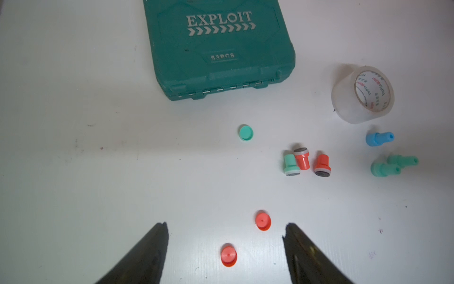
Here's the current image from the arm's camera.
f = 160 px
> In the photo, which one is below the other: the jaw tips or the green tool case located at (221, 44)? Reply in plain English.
The jaw tips appear below the green tool case located at (221, 44) in the photo.
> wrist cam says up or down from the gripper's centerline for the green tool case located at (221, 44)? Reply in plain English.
It's up.
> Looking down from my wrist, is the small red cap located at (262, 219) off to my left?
No
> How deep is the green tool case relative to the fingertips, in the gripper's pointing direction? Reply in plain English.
24.2 cm or so.
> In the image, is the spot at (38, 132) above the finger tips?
Yes.
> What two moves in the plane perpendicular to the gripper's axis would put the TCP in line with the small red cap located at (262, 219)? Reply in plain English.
It's 6.3 cm to the right and 14.8 cm down in the gripper's frame.
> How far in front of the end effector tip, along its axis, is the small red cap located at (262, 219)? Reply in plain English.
12.6 cm forward.
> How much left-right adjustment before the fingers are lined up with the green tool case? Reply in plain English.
0.8 cm to the left, roughly.
